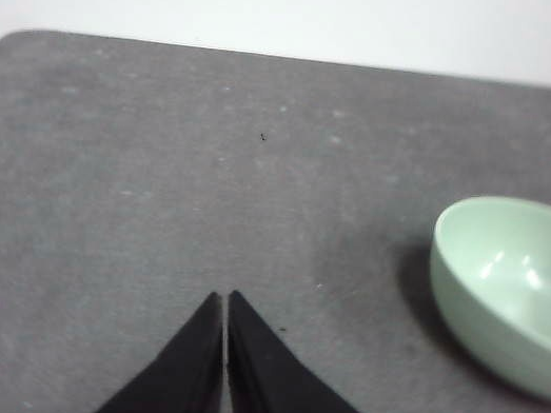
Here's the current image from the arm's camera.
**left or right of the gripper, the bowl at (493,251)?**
Going by the photo, right.

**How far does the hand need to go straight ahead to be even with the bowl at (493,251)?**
The bowl at (493,251) is 18 cm ahead.

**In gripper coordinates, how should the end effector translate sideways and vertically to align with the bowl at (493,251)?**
It's 18 cm to the right and 8 cm down in the gripper's frame.

